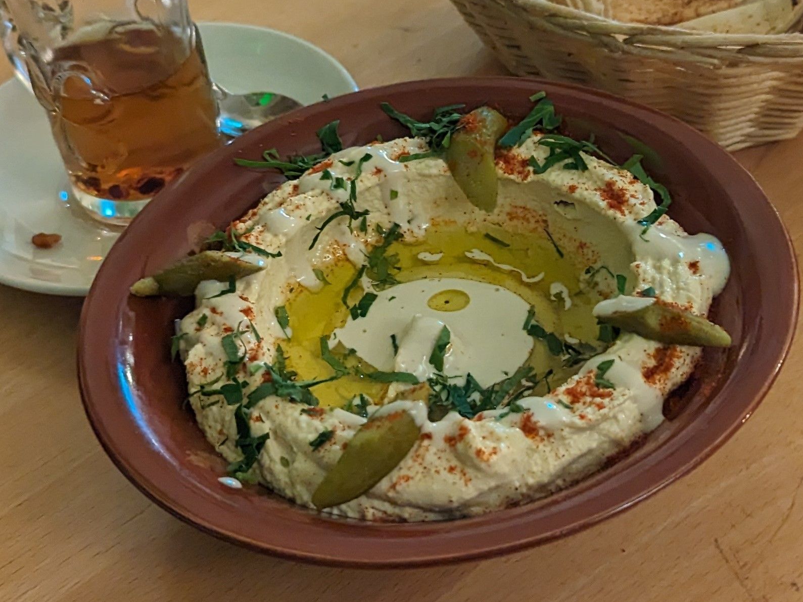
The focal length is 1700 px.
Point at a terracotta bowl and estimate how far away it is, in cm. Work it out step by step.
Pixel: (296, 531)
Edges: (84, 388), (795, 279)
Apparent size = sqrt((795 - 84)**2 + (388 - 279)**2) = 719 px
True size ~ 19.6 cm
Distance = focal length * true size / apparent size = 1700 * 19.6 / 719 = 46.3 cm
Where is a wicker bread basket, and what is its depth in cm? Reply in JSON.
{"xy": [650, 56], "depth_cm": 53.0}
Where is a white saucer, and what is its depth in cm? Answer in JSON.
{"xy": [33, 181], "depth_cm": 58.9}
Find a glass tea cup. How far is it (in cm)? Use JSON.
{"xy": [107, 49], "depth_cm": 56.0}
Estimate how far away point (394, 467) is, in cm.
43.7
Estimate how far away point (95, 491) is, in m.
0.494
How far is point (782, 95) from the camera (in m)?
0.548
